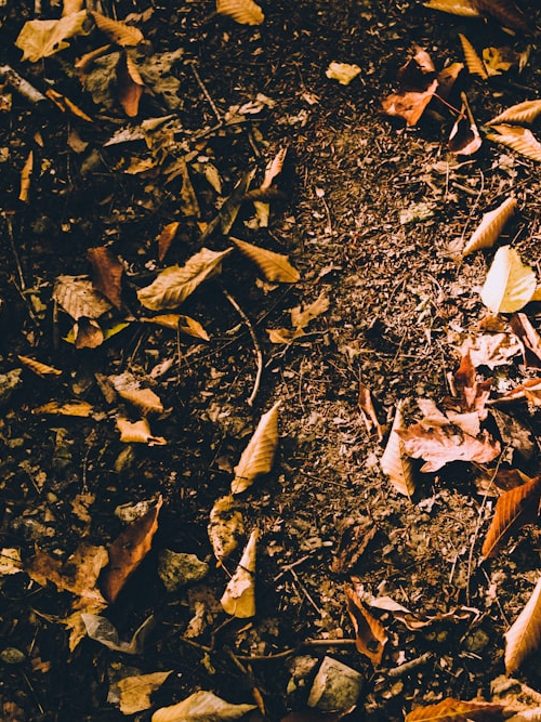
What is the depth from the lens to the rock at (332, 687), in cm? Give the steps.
Edges: (343, 663), (326, 711)
Physical size across the line of sight ~ 4.0 cm
Apparent size = sqrt((343 - 326)**2 + (711 - 663)**2) = 51 px
Focal length ~ 1010 px
Distance from the camera = focal length * physical size / apparent size = 1010 * 4.0 / 51 = 79.2 cm
